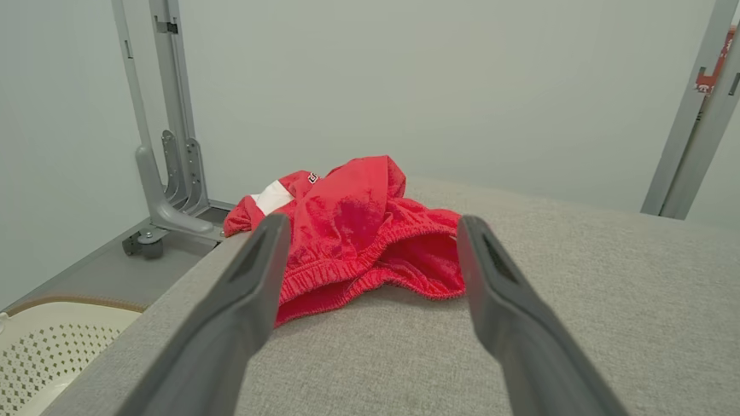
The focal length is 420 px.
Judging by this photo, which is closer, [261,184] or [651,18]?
[651,18]

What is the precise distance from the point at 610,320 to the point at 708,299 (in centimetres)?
9.5

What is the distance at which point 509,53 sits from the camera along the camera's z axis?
28.29 inches

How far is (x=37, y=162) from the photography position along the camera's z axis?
0.680 metres

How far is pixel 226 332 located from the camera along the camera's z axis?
0.238 ft

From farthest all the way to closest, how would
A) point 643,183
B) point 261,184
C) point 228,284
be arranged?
point 261,184, point 643,183, point 228,284

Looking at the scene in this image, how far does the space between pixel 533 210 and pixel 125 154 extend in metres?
0.810

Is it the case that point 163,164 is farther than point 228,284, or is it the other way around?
point 163,164

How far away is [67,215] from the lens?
0.750 meters

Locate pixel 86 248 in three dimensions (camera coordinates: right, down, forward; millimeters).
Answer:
(-562, 80, 804)

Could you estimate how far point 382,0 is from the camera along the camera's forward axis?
2.437 feet

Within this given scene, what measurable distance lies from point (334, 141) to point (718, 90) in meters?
0.674

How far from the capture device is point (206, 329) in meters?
0.072

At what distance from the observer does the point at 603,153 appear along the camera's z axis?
743 mm

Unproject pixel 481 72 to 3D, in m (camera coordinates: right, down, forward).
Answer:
(0.199, -0.244, 0.745)

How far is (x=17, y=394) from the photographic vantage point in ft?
1.933

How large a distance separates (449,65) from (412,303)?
0.564 meters

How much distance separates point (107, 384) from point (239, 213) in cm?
22.7

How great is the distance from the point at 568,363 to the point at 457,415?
197mm

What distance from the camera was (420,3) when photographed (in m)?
0.728

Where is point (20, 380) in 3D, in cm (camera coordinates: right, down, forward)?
(-52.2, 25.9, 59.3)

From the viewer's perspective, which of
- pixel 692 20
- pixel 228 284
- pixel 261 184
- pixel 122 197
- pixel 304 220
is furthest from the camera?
pixel 261 184

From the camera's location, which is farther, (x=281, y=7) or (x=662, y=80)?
(x=281, y=7)
